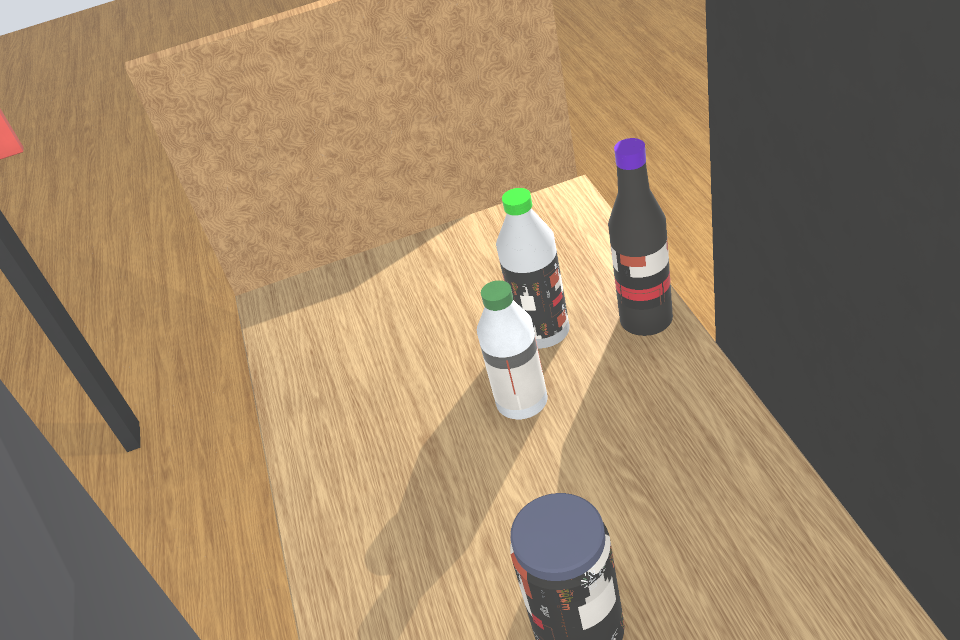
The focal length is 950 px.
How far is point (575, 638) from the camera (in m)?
0.75
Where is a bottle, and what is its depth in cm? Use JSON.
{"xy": [639, 246], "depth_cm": 97.4}
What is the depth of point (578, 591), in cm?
70.5
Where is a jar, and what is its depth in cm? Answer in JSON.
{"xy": [566, 570], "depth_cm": 69.1}
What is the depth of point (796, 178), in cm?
114.4
